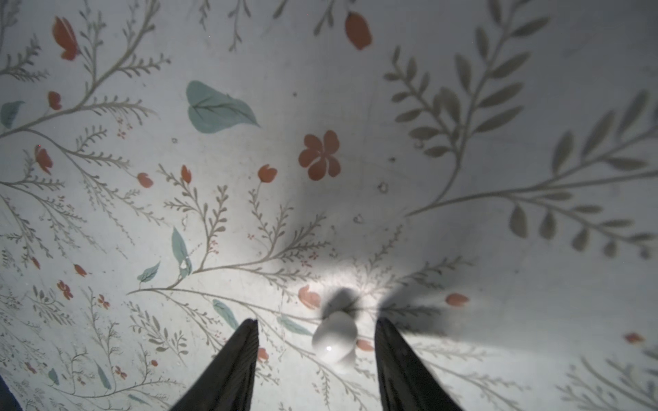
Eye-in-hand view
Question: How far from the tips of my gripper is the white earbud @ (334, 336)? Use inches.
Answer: Approximately 0.3 in.

